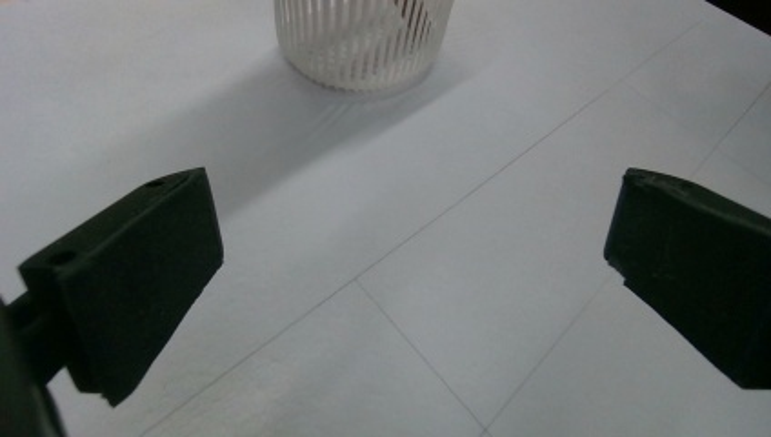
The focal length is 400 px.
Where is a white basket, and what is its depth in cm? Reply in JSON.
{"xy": [360, 44], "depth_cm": 23.9}
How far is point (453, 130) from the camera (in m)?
0.277
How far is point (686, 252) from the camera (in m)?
0.072
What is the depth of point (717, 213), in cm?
6.6
